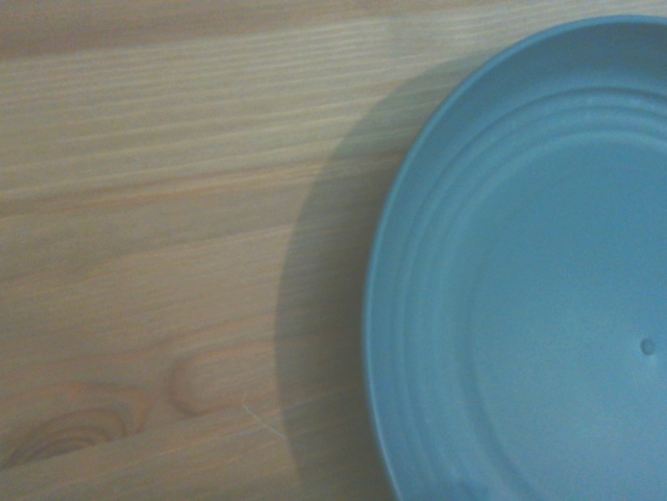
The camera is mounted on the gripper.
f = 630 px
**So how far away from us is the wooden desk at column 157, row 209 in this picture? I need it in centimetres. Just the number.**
17.5

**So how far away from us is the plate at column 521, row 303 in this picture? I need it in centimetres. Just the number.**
19.1

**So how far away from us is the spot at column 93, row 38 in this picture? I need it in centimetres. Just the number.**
18.1

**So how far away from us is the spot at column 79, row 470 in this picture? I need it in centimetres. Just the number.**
15.8

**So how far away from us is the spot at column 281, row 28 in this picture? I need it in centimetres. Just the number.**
19.5

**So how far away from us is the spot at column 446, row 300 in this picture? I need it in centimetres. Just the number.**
18.4

